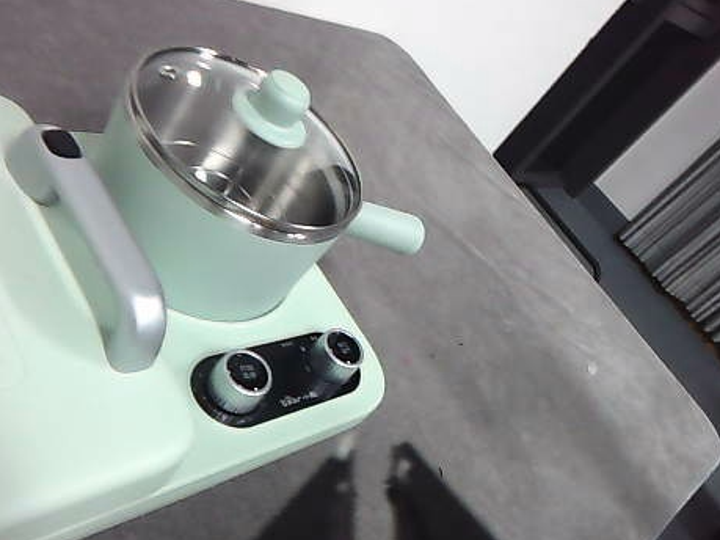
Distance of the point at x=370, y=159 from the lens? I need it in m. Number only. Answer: 0.845
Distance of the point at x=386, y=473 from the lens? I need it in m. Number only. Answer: 0.525
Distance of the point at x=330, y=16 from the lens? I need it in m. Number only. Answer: 1.046
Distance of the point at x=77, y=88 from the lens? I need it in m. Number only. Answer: 0.614
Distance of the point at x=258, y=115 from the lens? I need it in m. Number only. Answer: 0.424
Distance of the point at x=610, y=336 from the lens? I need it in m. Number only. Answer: 0.901
